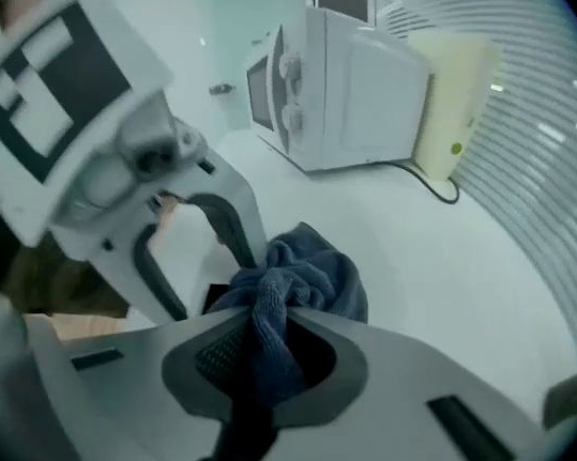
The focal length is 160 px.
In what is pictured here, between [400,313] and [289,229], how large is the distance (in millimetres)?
149

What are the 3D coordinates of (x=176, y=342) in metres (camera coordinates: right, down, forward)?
(-0.045, 0.047, 0.050)

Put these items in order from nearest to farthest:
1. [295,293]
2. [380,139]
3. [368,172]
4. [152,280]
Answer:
[152,280] < [295,293] < [380,139] < [368,172]

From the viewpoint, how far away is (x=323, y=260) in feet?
0.470

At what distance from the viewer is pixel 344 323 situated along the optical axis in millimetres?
77

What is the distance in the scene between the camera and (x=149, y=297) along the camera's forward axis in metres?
0.074

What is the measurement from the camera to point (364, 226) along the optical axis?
20.4 cm

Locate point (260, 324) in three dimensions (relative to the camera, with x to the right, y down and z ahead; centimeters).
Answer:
(-1.5, 5.3, 8.2)

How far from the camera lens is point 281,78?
0.634ft

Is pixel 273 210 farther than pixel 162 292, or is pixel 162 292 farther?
pixel 273 210

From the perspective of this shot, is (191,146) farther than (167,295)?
No

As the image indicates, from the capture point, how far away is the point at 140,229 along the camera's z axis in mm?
66

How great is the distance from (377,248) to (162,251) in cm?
26.7

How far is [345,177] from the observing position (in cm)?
29.4

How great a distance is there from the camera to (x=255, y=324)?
83 millimetres

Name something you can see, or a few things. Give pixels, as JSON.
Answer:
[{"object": "cloth", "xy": [313, 269]}]

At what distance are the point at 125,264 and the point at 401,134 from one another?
1.402ft

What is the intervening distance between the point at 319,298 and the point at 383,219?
163 mm
